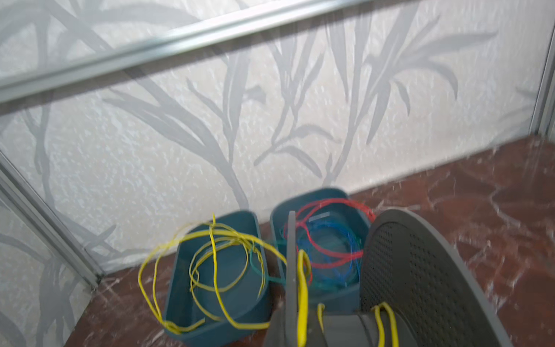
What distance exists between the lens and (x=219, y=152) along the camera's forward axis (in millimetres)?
570

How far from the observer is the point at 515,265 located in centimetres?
34.5

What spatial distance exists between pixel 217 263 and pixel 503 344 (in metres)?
0.51

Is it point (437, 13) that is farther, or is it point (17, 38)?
point (437, 13)

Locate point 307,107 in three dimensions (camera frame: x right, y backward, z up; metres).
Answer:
(0.068, -0.553, 0.135)

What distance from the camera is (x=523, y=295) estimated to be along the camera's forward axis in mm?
311

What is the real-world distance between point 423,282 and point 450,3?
0.61 meters

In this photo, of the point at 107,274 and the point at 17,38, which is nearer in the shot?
the point at 17,38

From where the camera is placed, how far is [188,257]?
0.52 metres

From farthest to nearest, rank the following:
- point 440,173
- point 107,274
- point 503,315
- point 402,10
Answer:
point 107,274 → point 440,173 → point 402,10 → point 503,315

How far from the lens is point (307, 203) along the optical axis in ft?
1.76

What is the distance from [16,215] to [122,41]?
386 millimetres

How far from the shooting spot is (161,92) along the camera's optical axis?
1.661 ft

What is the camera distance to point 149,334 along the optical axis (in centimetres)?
44.0

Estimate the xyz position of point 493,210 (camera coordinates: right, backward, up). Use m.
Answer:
(0.411, -0.440, -0.066)

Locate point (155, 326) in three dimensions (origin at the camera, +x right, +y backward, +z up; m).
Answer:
(-0.213, -0.450, -0.253)

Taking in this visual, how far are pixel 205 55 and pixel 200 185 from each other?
0.857ft

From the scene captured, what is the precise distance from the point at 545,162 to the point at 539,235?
0.779 feet

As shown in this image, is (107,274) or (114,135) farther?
(107,274)

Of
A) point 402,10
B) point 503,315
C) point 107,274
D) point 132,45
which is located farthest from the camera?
point 107,274

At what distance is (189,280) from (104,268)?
31.0 cm

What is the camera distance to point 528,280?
0.32 m

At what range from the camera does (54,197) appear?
562 millimetres
